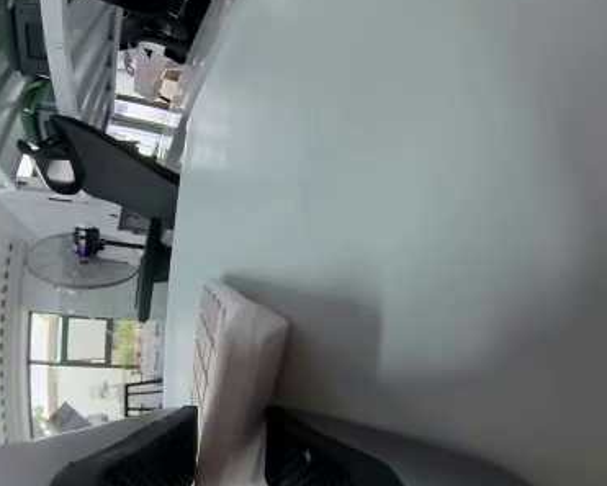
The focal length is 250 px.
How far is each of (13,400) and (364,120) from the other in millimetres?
4984

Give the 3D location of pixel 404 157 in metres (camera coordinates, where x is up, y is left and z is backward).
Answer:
(0.028, -0.033, -0.082)

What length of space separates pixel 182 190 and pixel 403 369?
387mm

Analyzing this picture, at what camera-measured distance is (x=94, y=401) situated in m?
2.451

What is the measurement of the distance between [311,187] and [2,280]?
472.1 cm

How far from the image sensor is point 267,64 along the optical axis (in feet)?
0.586

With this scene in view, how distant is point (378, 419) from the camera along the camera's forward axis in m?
0.065

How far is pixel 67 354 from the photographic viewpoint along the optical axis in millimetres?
2519

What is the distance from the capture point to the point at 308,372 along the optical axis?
3.64 inches

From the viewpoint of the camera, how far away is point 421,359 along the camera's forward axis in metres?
0.064

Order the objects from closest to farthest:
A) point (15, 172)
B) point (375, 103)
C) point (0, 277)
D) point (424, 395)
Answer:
point (424, 395) → point (375, 103) → point (15, 172) → point (0, 277)

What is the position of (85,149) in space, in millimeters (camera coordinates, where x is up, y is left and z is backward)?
(292, 565, -505)

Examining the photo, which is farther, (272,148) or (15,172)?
(15,172)

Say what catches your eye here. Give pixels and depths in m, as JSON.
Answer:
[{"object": "calculator", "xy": [236, 355], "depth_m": 0.085}]

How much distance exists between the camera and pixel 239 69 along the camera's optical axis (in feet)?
0.761

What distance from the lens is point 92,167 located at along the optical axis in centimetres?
58.2

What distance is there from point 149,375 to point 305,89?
4275mm

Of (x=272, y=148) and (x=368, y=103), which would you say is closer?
(x=368, y=103)
